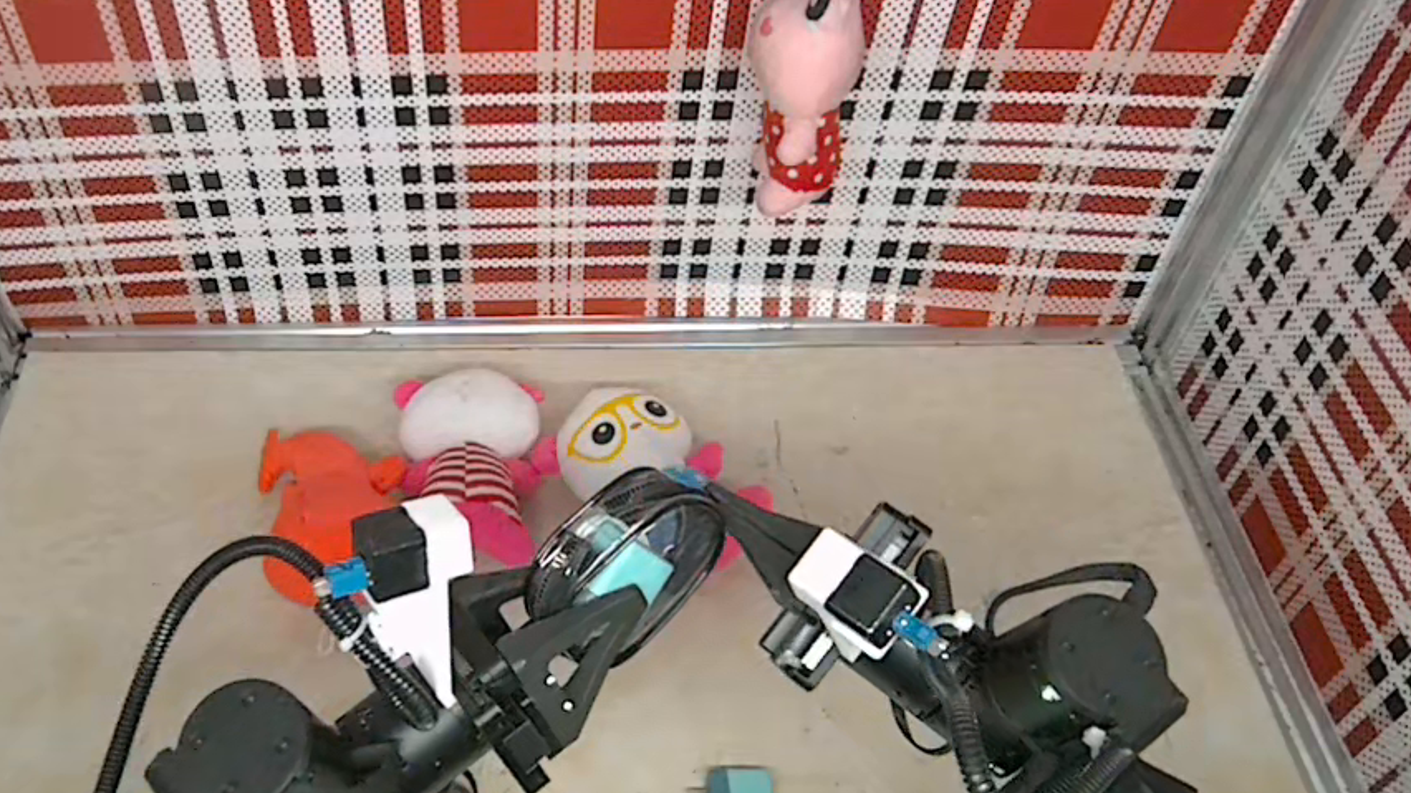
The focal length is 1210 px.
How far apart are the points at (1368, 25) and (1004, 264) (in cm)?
35.7
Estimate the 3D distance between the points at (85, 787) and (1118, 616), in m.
0.476
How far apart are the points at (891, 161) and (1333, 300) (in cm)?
38.5
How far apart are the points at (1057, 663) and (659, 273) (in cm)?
78.6
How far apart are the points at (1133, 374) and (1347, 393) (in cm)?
24.3
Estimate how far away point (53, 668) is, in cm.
98.7
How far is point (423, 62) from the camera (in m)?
1.048
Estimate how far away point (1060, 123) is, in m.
1.099
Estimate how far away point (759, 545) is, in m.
0.615
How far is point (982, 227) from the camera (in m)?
1.204
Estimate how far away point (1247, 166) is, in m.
1.080
